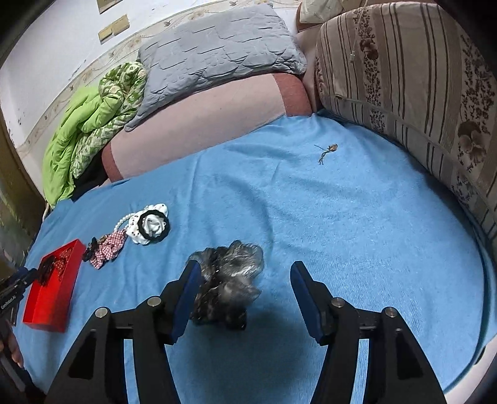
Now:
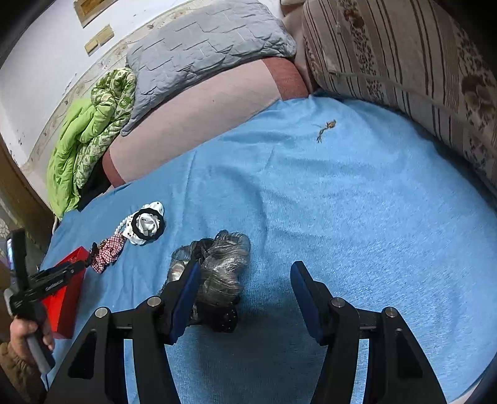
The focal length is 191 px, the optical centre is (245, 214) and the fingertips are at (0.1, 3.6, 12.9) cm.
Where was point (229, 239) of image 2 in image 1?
[244, 249]
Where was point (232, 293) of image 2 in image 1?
[251, 296]
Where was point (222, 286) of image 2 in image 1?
[241, 289]
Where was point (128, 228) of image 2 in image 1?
[132, 227]
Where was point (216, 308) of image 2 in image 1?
[232, 309]
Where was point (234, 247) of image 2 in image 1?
[252, 257]
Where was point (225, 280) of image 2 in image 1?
[244, 285]
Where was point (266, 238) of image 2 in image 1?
[272, 250]
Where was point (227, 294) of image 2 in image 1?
[247, 296]
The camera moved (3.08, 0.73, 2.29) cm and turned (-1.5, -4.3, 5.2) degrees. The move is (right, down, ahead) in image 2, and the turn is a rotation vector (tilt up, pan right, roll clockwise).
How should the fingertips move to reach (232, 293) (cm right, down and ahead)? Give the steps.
Match in image 1: (251, 296)
Lens distortion: small
With the camera's turn undone = (251, 296) rotated by (1.5, 4.3, -5.2) degrees = (272, 289)
Shift in x = 272 - 232 = 40 px
Pixels from centre = 272 - 245 = 27 px
Depth = (focal length × move right - pixels from centre × move ahead) / shift = (191 × 3.08 - 27 × 2.29) / 40 = (588.28 - 61.83) / 40 = 526.45 / 40 = 13.2 cm
Right of the camera ≈ -0.9 cm
Down from the camera ≈ 5.9 cm
From the fingertips = (right, down, depth) - fingertips = (-0.9, 5.9, 13.2) - (0.1, 3.6, 12.9) = (-1.0, 2.3, 0.3) cm
Would the fingertips close on that exact spot? no
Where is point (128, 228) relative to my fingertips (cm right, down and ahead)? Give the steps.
Match in image 1: (132, 227)
Lens distortion: too large to triangulate
Depth ≈ 28.6 cm
Right of the camera ≈ -20.3 cm
Down from the camera ≈ 2.5 cm
From the fingertips = (right, down, depth) - fingertips = (-20.3, 2.5, 28.6) - (0.1, 3.6, 12.9) = (-20.4, -1.1, 15.7) cm
Would the fingertips close on that exact spot? no
